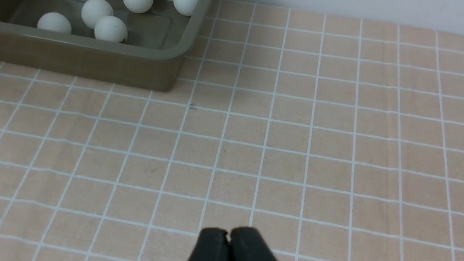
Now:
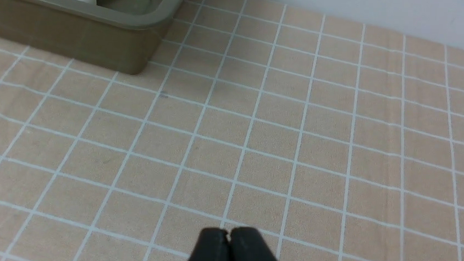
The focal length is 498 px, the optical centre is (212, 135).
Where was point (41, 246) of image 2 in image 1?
[113, 244]
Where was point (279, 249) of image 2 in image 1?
[299, 229]
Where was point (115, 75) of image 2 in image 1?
[150, 94]
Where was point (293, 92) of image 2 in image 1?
[303, 91]
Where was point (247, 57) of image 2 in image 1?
[260, 64]
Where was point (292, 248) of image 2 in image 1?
[310, 227]
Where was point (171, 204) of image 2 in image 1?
[210, 201]
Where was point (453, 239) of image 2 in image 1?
[445, 208]
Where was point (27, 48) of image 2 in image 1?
[75, 79]
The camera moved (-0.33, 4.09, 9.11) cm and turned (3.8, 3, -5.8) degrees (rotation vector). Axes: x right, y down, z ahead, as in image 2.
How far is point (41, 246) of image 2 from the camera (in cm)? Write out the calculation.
In image 1: (113, 244)
Lens distortion: small
With the camera's turn undone = (113, 244) rotated by (-3.8, -3, 5.8) degrees = (71, 268)
Disparity in x = 71 - 41 = 30 px
Pixels from centre = 71 - 212 = -141 px
Depth = (focal length * move right - pixels from centre * move ahead) / disparity = (498 * (-0.33) - (-141) * 9.11) / 30 = (-164.34 - (-1284.51)) / 30 = 1120.17 / 30 = 37.3 cm
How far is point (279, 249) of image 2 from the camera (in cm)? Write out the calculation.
In image 1: (299, 229)
Lens distortion: small
With the camera's turn undone = (299, 229) rotated by (-3.8, -3, 5.8) degrees = (262, 270)
Disparity in y = 270 - 249 = 21 px
Pixels from centre = 270 - 135 = 135 px
Depth = (focal length * move down - pixels from centre * move ahead) / disparity = (498 * 4.09 - 135 * 9.11) / 21 = (2036.82 - 1229.85) / 21 = 806.97 / 21 = 38.4 cm
